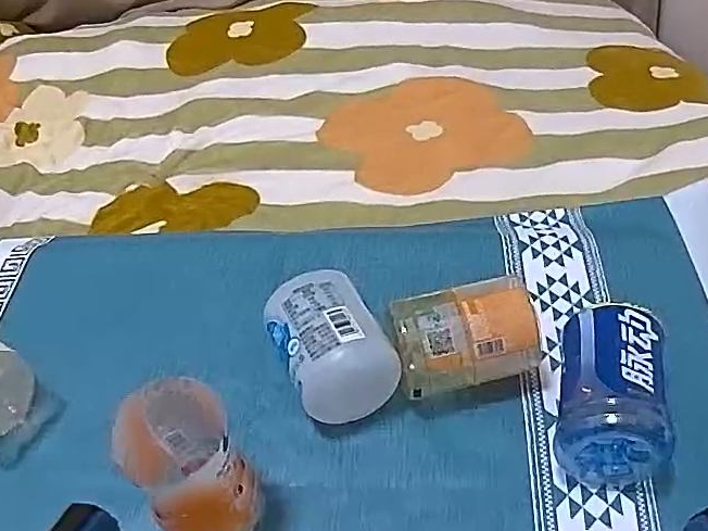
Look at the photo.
Knock the orange cup near (188, 459) into the white-blue cup near (334, 345): which way does the white-blue cup near (334, 345) go on camera, right or left? right
To start with the leftmost of the two items in the image, which should the arm pick up, the blue cup near (614, 394) or the yellow-orange cup near (470, 337)? the yellow-orange cup
The arm must reach the white-blue cup near (334, 345), starting from the blue cup near (614, 394); which direction across the image is that, right or left? left
Discarding the one that sits lower in the picture, which of the orange cup near (188, 459) or the yellow-orange cup near (470, 337) is kept? the yellow-orange cup
